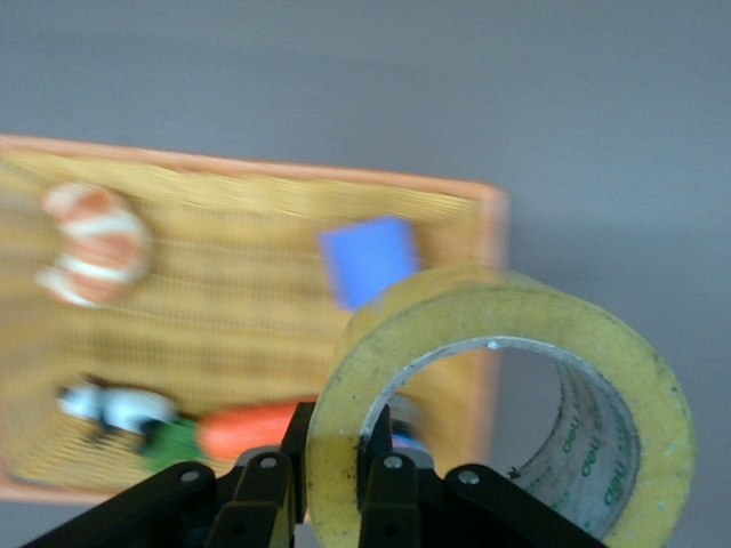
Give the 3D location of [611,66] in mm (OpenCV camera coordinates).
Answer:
(207, -181, 374)

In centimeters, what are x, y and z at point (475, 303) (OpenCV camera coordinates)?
(2.9, 0.7, 11.9)

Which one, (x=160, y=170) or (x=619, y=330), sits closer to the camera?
(x=619, y=330)

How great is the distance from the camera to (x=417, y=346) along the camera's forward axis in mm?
122

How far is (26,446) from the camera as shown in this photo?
1.221 ft

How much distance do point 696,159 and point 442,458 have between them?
1.132ft

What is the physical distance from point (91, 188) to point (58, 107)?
87 mm

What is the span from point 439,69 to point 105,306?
356 millimetres

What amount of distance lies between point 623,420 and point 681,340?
36.3cm

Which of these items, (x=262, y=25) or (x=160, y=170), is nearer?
(x=160, y=170)

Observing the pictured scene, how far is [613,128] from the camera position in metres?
0.381

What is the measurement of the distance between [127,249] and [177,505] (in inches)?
11.60

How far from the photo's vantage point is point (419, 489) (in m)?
0.112

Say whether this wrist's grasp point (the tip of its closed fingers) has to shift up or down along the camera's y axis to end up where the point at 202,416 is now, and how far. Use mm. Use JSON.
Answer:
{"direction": "down", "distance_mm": 63}

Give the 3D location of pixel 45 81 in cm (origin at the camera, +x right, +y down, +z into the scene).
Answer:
(-26.9, -16.4, 36.5)

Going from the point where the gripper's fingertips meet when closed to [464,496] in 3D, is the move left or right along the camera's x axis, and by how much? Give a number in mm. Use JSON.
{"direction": "right", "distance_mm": 33}

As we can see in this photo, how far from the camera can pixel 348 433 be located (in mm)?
128

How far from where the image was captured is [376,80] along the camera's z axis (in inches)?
14.61

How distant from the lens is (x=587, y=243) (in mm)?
396

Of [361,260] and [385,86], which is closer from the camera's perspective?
[361,260]

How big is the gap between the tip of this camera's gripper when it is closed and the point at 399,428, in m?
0.182

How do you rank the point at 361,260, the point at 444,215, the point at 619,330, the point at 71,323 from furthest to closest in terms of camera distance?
the point at 71,323 > the point at 444,215 > the point at 361,260 > the point at 619,330

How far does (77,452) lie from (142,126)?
288mm

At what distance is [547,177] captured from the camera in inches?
15.21

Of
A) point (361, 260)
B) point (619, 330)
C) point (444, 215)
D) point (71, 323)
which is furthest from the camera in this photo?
point (71, 323)

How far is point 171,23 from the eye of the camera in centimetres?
36.1

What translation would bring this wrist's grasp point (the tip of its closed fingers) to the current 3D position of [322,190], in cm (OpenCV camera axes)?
(-2.5, -13.0, 17.1)
